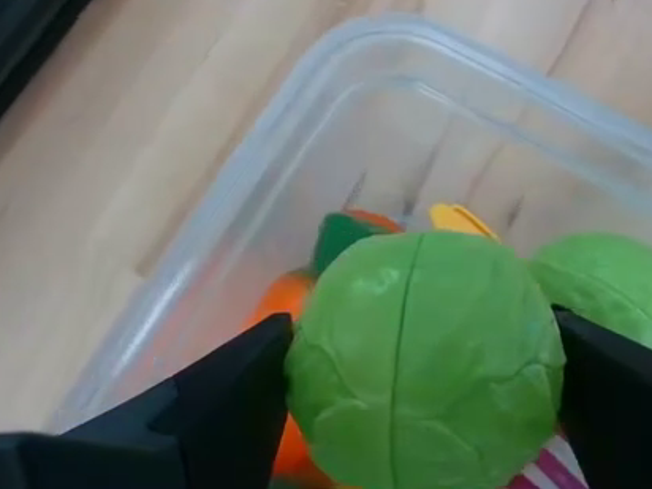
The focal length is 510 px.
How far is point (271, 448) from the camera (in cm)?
9.0
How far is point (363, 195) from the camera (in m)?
0.186
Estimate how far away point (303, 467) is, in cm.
12.6
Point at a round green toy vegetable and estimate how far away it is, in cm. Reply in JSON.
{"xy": [606, 276], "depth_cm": 12.1}
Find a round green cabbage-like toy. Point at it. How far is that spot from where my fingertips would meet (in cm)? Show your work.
Where the fingertips would meet: pixel (414, 333), depth ≈ 11.0 cm
Round green cabbage-like toy: pixel (423, 363), depth ≈ 7.8 cm
Ahead = object depth - fingertip depth = 7.8 - 11.0 = -3.2 cm
Right of the fingertips ≈ -0.2 cm
Down from the fingertips ≈ -0.1 cm
Straight-line distance = √(ahead² + right² + down²) = √((-3.2)² + (-0.2)² + (-0.1)²) = 3.2 cm
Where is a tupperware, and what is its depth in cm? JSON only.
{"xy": [405, 125], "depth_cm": 19.3}
